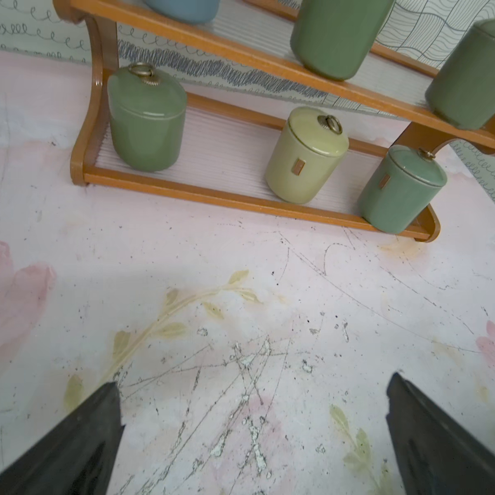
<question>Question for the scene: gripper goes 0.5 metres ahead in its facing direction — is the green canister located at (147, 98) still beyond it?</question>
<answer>no</answer>
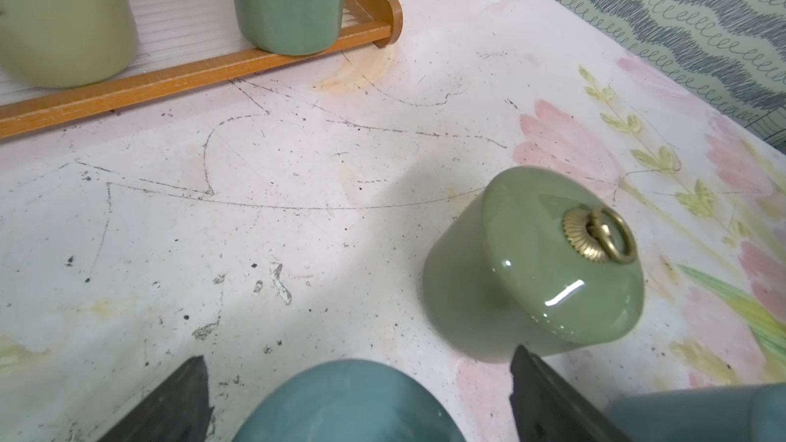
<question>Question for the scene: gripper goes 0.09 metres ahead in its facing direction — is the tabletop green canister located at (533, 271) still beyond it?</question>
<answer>no</answer>
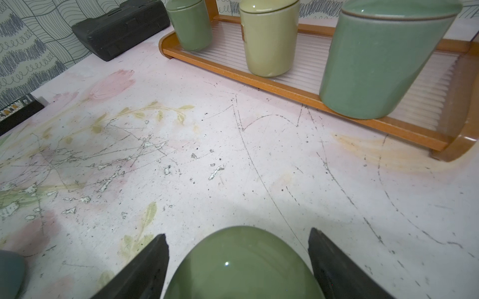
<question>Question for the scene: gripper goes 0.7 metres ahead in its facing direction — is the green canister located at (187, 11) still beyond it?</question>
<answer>no</answer>
